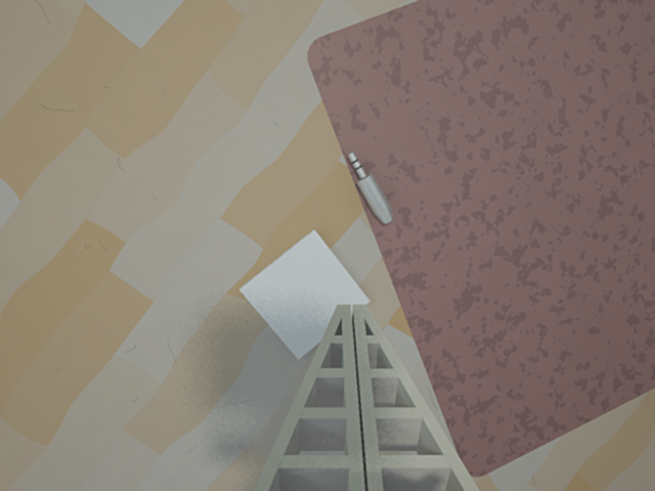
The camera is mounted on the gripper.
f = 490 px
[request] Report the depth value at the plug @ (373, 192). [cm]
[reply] The distance from the camera to the plug @ (373, 192) is 24 centimeters.
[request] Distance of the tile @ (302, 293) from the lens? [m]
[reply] The estimated depth of the tile @ (302, 293) from the camera is 0.25 meters.
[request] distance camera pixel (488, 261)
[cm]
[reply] The range from the camera to pixel (488, 261) is 26 centimeters.
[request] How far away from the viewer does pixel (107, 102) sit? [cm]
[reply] In camera coordinates, pixel (107, 102) has a depth of 22 centimeters.
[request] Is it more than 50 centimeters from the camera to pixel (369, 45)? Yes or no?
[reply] No.
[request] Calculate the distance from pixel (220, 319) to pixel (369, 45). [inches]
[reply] A string stretched from pixel (220, 319) to pixel (369, 45) would measure 6 inches.
